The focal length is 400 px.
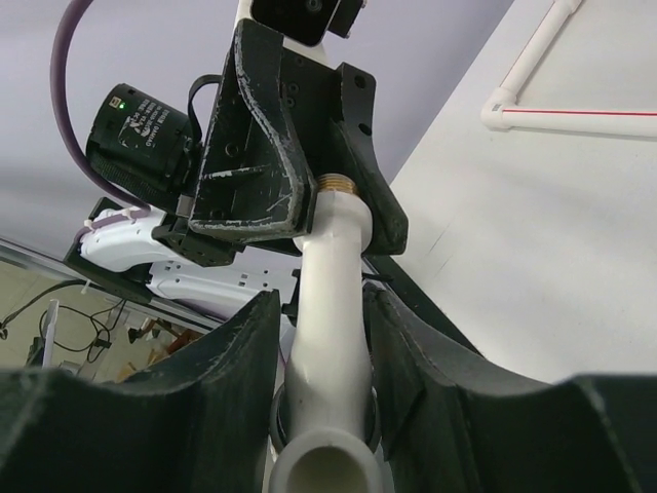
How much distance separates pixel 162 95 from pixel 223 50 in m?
0.12

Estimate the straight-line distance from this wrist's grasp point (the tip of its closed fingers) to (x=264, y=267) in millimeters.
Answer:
365

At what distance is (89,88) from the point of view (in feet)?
2.05

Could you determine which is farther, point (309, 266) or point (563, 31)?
point (563, 31)

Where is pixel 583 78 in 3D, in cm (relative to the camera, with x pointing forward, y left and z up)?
(45.4, -29.1, 19.9)

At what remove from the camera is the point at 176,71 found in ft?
2.10

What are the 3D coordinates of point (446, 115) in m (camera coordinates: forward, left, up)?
(0.673, -0.197, 0.230)

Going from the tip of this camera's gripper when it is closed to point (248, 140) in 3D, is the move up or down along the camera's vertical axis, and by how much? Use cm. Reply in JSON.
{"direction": "up", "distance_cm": 6.8}

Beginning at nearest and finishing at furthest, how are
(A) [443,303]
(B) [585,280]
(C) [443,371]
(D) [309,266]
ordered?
(C) [443,371] → (D) [309,266] → (B) [585,280] → (A) [443,303]

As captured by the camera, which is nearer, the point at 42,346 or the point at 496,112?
the point at 496,112

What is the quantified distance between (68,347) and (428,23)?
87.4cm

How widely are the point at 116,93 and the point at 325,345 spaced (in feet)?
0.77

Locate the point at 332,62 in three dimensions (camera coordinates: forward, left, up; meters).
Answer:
(0.702, -0.004, 0.334)

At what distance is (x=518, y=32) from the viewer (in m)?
0.60

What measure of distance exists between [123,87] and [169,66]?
44.9 centimetres

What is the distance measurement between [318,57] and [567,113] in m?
0.34

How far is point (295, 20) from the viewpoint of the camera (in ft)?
0.69

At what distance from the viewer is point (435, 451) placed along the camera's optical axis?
6.1 cm

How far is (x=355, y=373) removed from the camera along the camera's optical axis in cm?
9.3

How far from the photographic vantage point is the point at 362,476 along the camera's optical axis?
7.6cm

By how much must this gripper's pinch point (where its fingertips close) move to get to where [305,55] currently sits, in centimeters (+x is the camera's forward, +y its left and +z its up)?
(6.0, 1.1, 12.0)

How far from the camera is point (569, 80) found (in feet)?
1.55

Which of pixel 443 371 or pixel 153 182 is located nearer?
pixel 443 371

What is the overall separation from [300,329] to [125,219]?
14.22 inches

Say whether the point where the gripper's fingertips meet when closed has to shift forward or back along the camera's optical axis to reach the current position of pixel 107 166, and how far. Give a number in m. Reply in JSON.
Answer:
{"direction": "forward", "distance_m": 0.107}

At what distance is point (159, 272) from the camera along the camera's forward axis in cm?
49.5

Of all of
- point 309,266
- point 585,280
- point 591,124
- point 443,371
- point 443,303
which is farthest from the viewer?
point 443,303
